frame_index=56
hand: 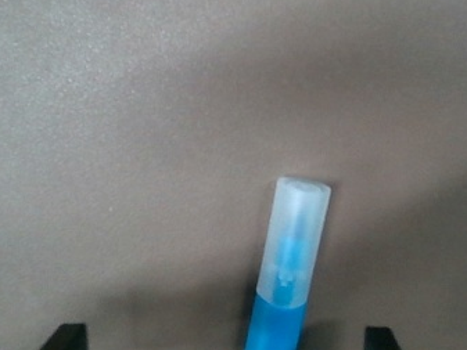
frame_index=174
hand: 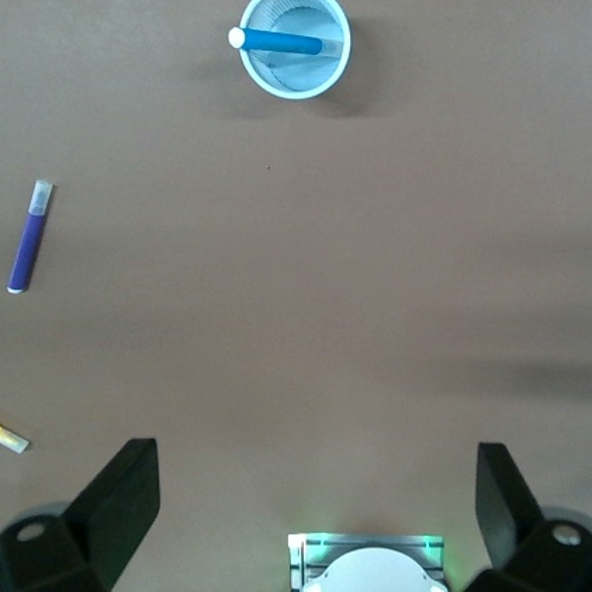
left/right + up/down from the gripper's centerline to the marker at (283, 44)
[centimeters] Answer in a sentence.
Move 5.0 cm to the left and 20.2 cm up.
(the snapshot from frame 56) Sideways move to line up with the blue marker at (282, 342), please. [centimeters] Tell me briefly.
Should be 1.5 cm to the right.
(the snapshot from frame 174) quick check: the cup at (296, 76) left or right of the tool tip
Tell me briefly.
Going by the photo, left.
